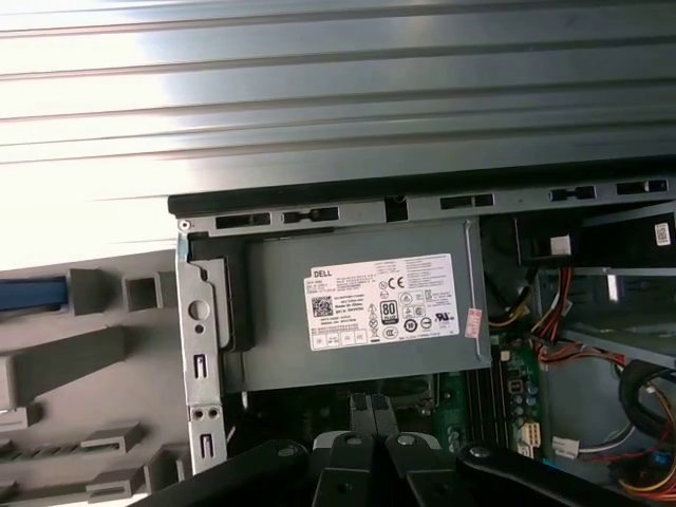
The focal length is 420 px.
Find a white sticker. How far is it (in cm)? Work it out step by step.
Pixel: (393, 300)
Endpoints: (306, 310), (454, 294)
Size in pixels = √((454 - 306)² + (310 - 294)²) = 149 px
Physical size ≈ 7.8 cm
Depth = focal length · physical size / size in pixels = 420 · 7.8 / 149 = 22.0 cm
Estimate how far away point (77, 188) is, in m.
0.373
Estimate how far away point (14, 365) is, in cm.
22.8
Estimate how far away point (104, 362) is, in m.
0.334
